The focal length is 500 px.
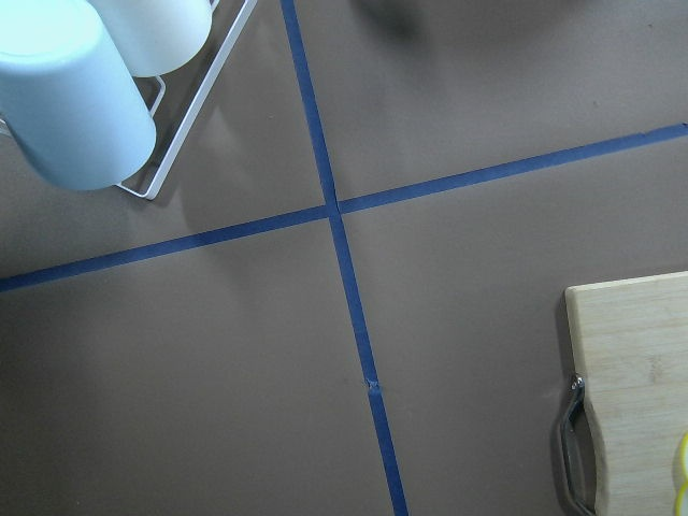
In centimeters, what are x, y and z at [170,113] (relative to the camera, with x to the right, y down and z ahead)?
(-13.0, -11.1, 37.5)

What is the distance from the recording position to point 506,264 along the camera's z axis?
36.3 cm

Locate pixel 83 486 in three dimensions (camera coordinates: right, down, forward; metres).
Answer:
(-0.194, 0.168, 0.370)

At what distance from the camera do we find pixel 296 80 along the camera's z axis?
0.37 meters

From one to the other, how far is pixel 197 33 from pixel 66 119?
9.0 cm

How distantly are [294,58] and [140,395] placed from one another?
10.85 inches

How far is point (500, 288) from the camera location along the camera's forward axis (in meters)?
0.36

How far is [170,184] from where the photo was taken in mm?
375

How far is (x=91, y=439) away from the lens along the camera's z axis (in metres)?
0.37

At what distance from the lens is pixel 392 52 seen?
371mm

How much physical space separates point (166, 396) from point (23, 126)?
211mm

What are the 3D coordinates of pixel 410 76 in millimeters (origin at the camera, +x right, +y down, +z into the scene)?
(49, -136, 370)

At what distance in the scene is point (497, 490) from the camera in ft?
1.18

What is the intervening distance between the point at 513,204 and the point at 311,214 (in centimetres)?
14.8

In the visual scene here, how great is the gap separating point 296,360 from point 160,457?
0.12 meters

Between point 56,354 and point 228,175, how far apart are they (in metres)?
0.19

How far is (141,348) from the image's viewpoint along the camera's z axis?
0.37 m

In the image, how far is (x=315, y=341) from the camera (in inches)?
14.45
